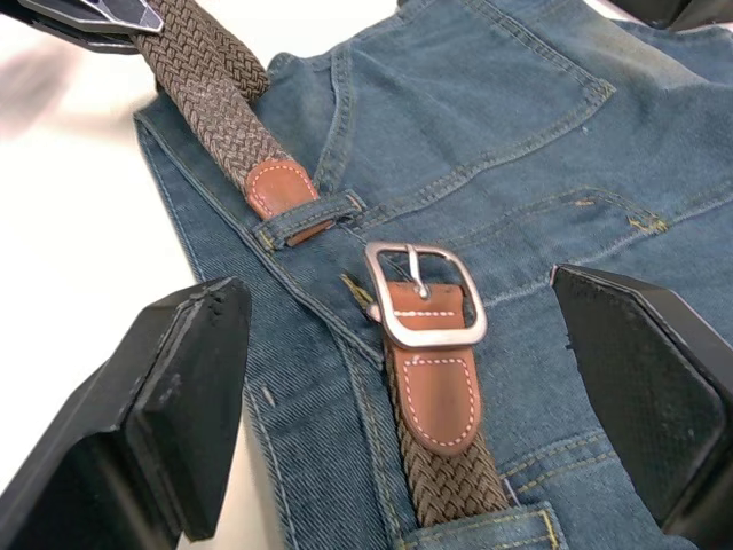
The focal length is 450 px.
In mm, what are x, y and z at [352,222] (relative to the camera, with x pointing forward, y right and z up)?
(208, -7, 21)

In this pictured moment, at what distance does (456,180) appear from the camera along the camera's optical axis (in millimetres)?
235

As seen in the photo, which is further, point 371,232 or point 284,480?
point 371,232

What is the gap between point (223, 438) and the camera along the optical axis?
7.8cm

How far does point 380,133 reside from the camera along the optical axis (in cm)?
25.8

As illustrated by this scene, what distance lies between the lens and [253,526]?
0.137 m

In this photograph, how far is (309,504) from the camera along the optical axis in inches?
5.25

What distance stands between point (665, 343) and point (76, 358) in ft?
0.602

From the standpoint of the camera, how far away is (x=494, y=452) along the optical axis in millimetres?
152

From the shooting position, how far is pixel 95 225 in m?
0.206

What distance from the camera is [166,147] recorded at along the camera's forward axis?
0.747 feet

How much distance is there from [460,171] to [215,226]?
0.419 ft

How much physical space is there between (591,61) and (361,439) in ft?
0.949

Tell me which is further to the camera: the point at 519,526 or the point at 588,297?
the point at 519,526

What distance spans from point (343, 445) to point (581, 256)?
0.135 metres

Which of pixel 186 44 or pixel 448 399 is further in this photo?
pixel 186 44

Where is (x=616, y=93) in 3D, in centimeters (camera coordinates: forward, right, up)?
(28.5, 15.7, 11.1)

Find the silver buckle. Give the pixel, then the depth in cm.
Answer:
(425, 295), 16.2 cm
